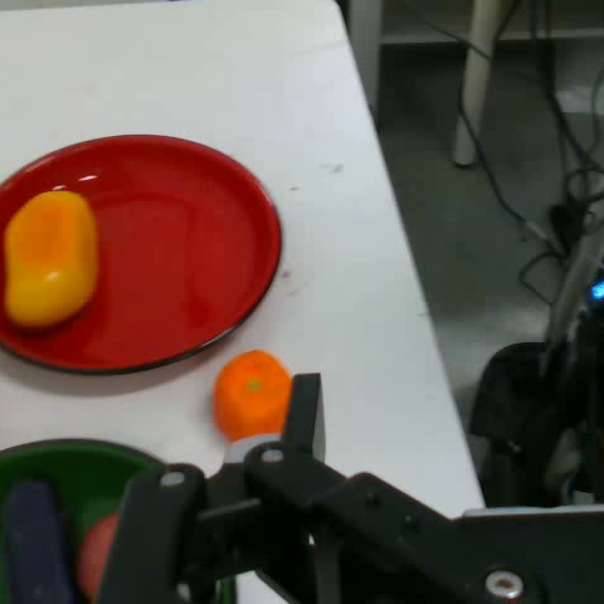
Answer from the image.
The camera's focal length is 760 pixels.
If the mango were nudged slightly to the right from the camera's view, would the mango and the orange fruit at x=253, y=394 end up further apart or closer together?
closer together
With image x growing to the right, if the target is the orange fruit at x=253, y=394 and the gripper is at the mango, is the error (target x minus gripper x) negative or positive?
positive
